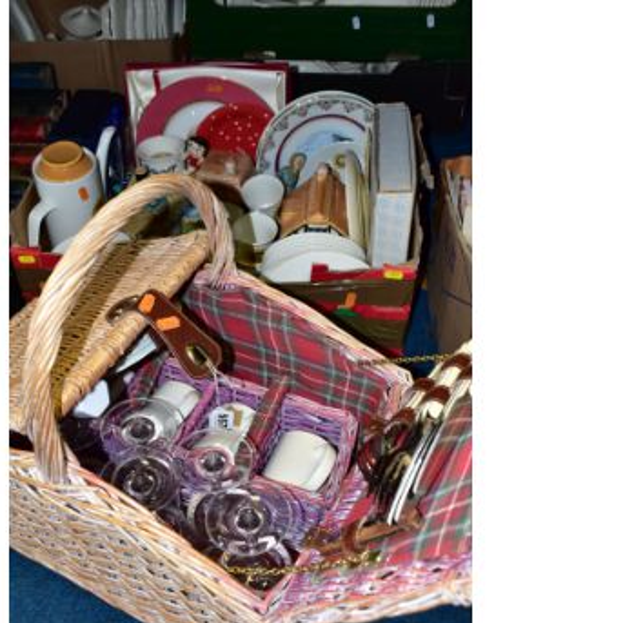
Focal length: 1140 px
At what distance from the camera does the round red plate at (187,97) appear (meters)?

approximately 2.292 m

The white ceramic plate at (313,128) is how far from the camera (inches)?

approximately 87.4 in

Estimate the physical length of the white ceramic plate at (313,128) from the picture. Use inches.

approximately 9.7 in

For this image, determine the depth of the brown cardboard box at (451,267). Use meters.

approximately 2.040 m

